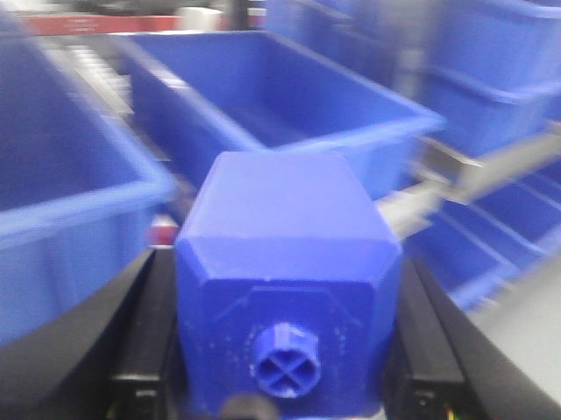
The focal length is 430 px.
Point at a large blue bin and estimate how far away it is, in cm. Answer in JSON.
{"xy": [242, 91], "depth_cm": 102.4}
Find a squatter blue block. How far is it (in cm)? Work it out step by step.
Location: (289, 255)
Edges: (178, 283), (397, 287)
Apparent size = sqrt((397 - 178)**2 + (287 - 283)**2) = 219 px
Physical size ~ 4.3 cm
Distance = focal length * physical size / apparent size = 430 * 4.3 / 219 = 8.4 cm
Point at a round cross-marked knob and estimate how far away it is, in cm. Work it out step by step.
Location: (287, 369)
Edges: (253, 360), (318, 360)
Apparent size = 318 - 253 = 65 px
Physical size ~ 1.2 cm
Distance = focal length * physical size / apparent size = 430 * 1.2 / 65 = 7.9 cm
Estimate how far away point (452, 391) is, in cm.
7.2
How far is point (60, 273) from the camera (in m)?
0.406
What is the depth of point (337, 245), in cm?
8.4
